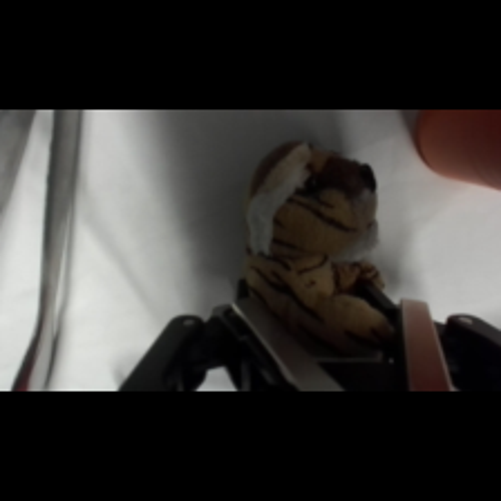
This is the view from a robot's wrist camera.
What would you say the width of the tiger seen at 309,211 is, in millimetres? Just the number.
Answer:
58
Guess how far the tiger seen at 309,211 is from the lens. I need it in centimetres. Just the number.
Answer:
10.4
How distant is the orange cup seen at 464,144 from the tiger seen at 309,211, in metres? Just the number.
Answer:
0.074
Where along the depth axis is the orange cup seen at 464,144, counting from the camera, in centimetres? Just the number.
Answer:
11.4
